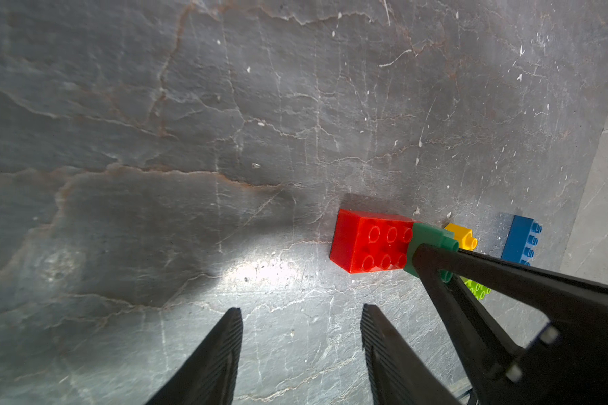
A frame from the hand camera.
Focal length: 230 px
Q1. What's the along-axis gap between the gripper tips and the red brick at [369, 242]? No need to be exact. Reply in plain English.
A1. 46 millimetres ahead.

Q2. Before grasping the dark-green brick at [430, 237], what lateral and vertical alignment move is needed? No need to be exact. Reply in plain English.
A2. Just 81 millimetres to the right and 1 millimetre up.

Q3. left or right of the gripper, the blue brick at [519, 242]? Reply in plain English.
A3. That's right.

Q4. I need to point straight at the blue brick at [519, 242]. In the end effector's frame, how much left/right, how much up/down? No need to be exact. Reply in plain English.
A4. The in-plane displacement from the gripper axis to the blue brick at [519, 242] amounts to 286 millimetres to the right and 98 millimetres down.

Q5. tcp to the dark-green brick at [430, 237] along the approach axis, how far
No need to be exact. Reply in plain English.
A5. 54 millimetres more.

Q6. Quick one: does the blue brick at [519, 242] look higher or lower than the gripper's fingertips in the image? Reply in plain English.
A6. The blue brick at [519, 242] is higher in the image.

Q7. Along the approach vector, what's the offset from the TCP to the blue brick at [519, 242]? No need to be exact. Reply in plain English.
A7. 177 millimetres more.

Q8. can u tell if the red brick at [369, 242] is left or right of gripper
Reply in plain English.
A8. Pretty sure it's right.

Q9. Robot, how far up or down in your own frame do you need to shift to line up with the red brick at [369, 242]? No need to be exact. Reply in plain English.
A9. The red brick at [369, 242] is 4 millimetres up.

